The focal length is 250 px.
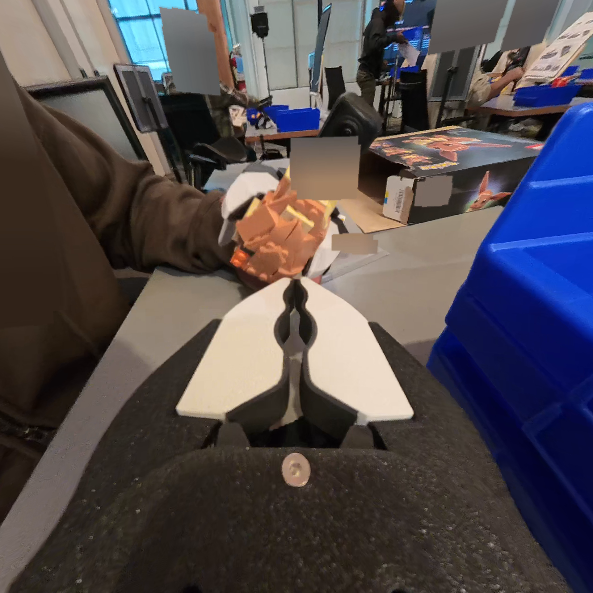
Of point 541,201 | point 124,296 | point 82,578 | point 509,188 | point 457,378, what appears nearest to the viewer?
point 82,578

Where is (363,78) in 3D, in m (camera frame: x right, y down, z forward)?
(0.983, -3.180, 3.626)

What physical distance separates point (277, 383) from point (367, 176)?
55.9cm

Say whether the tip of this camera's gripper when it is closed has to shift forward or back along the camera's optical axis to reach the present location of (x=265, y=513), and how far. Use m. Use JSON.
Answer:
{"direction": "back", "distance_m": 0.100}

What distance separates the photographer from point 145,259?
1.116 ft

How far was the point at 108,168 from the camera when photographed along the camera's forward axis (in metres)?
0.312

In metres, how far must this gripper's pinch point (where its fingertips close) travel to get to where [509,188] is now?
0.464

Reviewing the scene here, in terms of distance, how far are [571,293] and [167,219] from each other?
359mm

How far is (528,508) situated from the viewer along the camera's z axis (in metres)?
0.110

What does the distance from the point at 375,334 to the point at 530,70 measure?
3.306 metres

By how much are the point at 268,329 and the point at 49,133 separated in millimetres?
359

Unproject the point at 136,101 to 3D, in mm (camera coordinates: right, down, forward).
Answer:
(-930, -1139, 1450)

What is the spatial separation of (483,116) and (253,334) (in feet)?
10.321

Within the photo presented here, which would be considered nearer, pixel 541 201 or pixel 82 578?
pixel 82 578

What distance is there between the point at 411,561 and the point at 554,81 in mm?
3089

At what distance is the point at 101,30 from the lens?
2.706 metres

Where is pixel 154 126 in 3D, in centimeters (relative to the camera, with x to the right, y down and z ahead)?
(-90.1, -108.0, 158.3)

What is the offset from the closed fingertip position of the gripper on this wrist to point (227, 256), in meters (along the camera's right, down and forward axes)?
(-0.085, -0.041, 0.164)

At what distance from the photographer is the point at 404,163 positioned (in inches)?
15.45

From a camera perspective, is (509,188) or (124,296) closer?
(124,296)

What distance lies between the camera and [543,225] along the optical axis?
111 millimetres

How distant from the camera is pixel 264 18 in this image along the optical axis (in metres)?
4.003

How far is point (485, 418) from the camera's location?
0.435 ft

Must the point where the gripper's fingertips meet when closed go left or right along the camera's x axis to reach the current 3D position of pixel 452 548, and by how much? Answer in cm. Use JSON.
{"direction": "right", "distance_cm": 2.6}

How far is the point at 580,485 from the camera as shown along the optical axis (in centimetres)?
8.6

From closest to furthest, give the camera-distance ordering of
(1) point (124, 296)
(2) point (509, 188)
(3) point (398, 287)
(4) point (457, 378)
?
1. (4) point (457, 378)
2. (3) point (398, 287)
3. (1) point (124, 296)
4. (2) point (509, 188)

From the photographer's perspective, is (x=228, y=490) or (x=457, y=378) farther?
(x=457, y=378)
